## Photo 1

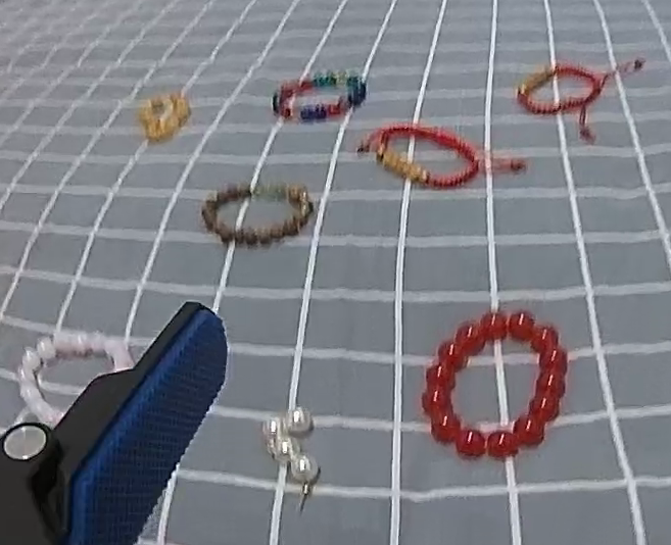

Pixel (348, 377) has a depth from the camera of 30.3 cm.
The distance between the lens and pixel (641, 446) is 24.9 cm.
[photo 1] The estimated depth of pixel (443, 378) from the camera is 29.3 cm.
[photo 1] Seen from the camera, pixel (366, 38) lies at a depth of 52.2 cm.
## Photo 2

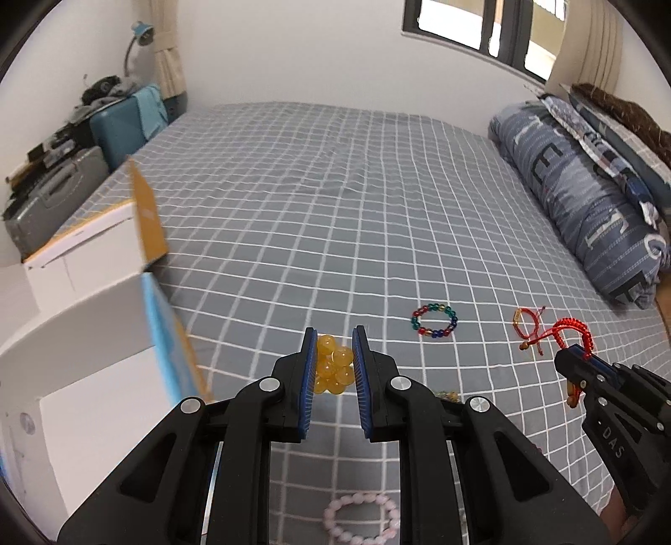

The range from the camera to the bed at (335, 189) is 56.4 cm.
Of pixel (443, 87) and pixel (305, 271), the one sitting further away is pixel (443, 87).
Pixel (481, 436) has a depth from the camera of 4.9 cm.
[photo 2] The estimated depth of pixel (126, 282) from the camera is 19.4 cm.
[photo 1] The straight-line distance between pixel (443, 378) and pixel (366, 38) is 34.3 cm.
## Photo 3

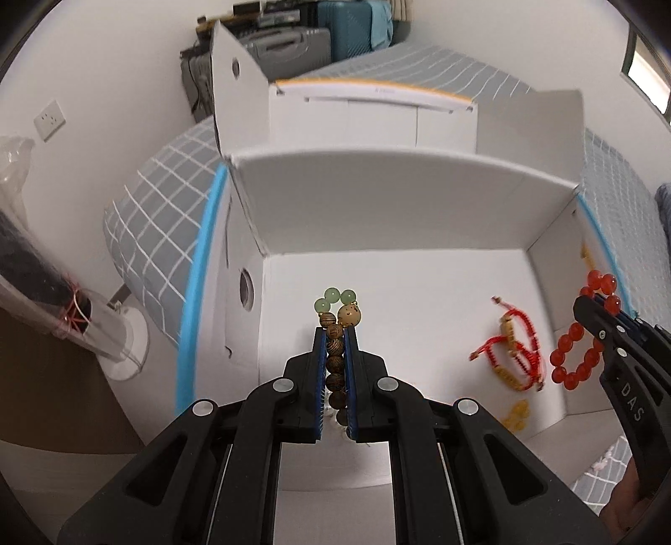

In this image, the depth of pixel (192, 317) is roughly 10.3 cm.
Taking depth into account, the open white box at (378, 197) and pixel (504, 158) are 26.3 cm apart.
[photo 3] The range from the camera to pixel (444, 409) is 6.9 cm.
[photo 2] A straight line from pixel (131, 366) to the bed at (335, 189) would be 52.3 cm long.
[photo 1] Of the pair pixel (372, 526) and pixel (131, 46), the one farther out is pixel (131, 46).
